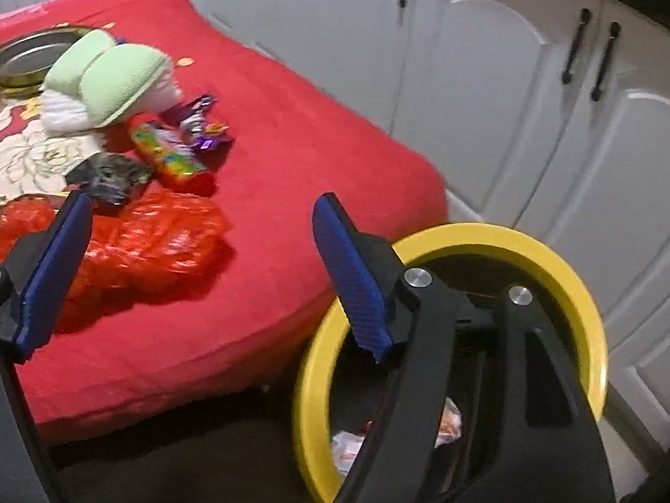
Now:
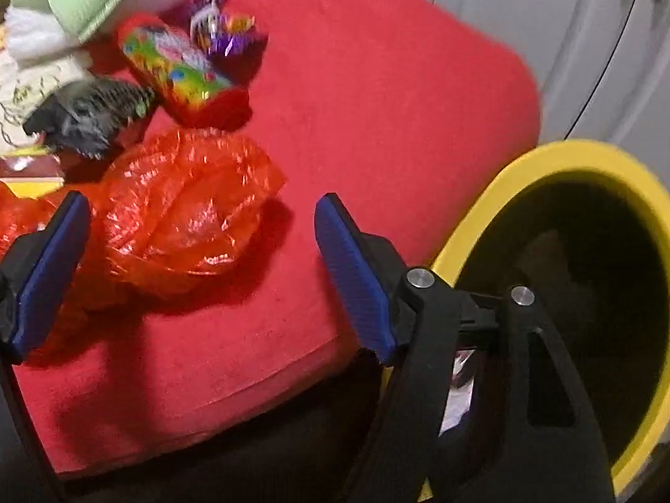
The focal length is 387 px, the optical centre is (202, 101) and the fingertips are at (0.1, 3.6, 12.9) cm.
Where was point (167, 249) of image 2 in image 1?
[158, 254]
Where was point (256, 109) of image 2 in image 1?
[220, 186]
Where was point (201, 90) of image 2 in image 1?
[185, 170]
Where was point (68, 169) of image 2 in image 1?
[97, 207]
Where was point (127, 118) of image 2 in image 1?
[135, 182]
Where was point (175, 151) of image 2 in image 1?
[166, 202]
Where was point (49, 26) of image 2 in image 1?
[76, 109]
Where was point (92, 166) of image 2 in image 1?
[112, 208]
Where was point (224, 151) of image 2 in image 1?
[196, 205]
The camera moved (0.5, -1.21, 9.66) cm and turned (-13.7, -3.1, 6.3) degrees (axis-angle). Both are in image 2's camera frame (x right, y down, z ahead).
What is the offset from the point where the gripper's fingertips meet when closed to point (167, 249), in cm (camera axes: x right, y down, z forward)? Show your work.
Match in image 1: (158, 254)
Lens distortion: small
Without the rotation = (158, 254) rotated by (13.7, 3.1, -6.3) degrees = (192, 157)
Shift in y = 157 − 249 = -92 px
Pixels from centre = 157 − 101 = 56 px
Depth = (focal length × move down − pixels from centre × move ahead) / shift = (387 × (-1.21) − 56 × 9.66) / (-92) = (-468.27 − 540.96) / (-92) = -1009.23 / (-92) = 11.0 cm
Right of the camera ≈ -1.1 cm
Down from the camera ≈ 4.4 cm
Offset = (right, down, depth) − fingertips = (-1.1, 4.4, 11.0) − (0.1, 3.6, 12.9) = (-1.2, 0.8, -1.9) cm
Between the fingers? yes
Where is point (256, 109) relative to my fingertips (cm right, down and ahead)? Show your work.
Match in image 1: (220, 186)
Lens distortion: too large to triangulate
Depth by eye ≈ 19.4 cm
Right of the camera = (x − centre x) × depth / focal length = (256 − 202) × 19.4 / 387 = 2.7 cm
Down from the camera = (y − centre y) × depth / focal length = (109 − 101) × 19.4 / 387 = 0.4 cm
Offset = (right, down, depth) − fingertips = (2.7, 0.4, 19.4) − (0.1, 3.6, 12.9) = (2.6, -3.2, 6.5) cm
Between the fingers? no
